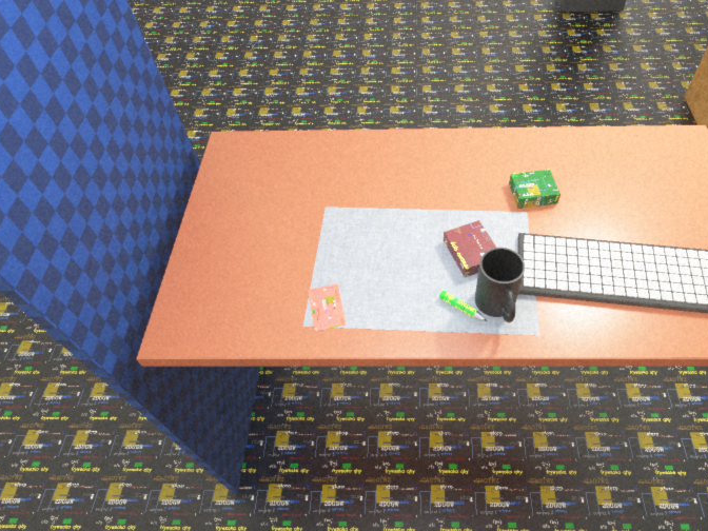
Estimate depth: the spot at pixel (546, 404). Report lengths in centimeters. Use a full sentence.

Relative to the camera, the spot at pixel (546, 404) sits at a depth of 164.2 cm.

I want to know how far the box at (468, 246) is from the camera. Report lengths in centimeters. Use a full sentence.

The estimated depth of the box at (468, 246) from the camera is 94.5 cm.

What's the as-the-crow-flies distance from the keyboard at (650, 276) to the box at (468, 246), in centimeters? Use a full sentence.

Going straight from the keyboard at (650, 276) to the box at (468, 246) covers 31.5 cm.

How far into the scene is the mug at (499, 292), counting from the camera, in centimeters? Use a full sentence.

Seen from the camera, the mug at (499, 292) lies at a depth of 82.6 cm.

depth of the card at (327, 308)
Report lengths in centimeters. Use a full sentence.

Relative to the camera, the card at (327, 308) sits at a depth of 93.0 cm.

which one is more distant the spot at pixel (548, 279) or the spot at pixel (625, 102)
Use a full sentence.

Given the spot at pixel (548, 279) and the spot at pixel (625, 102), the farther one from the lens is the spot at pixel (625, 102).

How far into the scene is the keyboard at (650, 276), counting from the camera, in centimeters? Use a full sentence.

Judging by eye, the keyboard at (650, 276) is 88.2 cm from the camera.

